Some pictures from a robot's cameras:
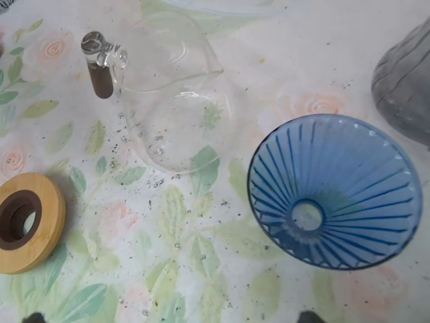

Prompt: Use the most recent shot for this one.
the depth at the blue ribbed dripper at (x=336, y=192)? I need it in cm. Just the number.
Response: 23.3

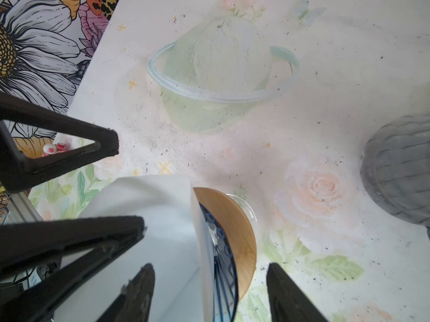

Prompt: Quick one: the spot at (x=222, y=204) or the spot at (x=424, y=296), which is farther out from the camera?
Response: spot at (x=424, y=296)

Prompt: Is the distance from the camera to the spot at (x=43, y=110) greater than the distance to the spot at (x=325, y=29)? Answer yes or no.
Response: No

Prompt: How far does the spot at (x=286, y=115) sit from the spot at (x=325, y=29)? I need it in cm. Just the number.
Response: 12.1

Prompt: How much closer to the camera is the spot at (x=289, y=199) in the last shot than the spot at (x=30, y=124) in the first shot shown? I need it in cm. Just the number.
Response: 9.3

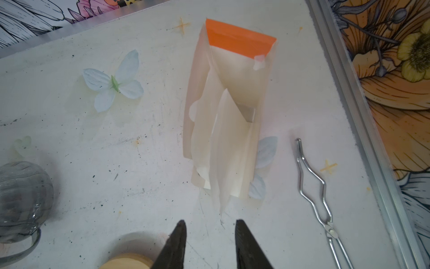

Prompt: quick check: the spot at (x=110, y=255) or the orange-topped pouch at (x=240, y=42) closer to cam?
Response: orange-topped pouch at (x=240, y=42)

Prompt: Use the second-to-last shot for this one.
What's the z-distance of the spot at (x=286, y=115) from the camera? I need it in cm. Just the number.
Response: 26.4

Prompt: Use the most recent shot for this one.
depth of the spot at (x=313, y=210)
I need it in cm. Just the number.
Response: 20.3

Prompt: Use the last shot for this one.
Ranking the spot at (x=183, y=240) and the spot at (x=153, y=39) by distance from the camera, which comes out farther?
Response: spot at (x=153, y=39)

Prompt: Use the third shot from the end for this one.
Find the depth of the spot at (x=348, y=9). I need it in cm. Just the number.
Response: 34.3

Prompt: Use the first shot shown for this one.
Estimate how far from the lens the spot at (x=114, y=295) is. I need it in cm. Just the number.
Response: 24.4

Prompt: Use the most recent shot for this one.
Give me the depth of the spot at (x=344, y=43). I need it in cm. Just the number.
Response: 27.5

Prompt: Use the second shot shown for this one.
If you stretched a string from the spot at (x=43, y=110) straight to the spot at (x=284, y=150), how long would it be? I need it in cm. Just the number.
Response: 25.2

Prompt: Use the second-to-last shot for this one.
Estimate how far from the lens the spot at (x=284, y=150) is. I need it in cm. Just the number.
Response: 25.8

